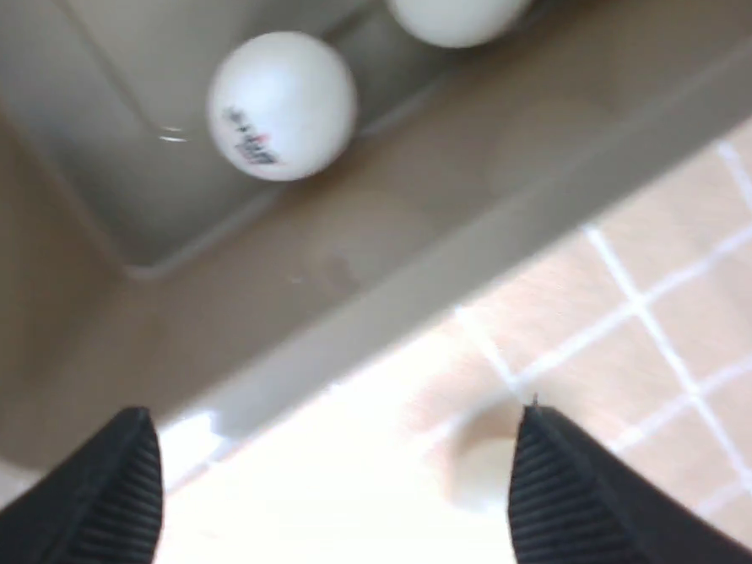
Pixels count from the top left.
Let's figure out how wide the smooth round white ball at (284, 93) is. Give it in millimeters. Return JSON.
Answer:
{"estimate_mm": 41}
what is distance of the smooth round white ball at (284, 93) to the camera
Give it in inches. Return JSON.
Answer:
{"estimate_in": 7.6}
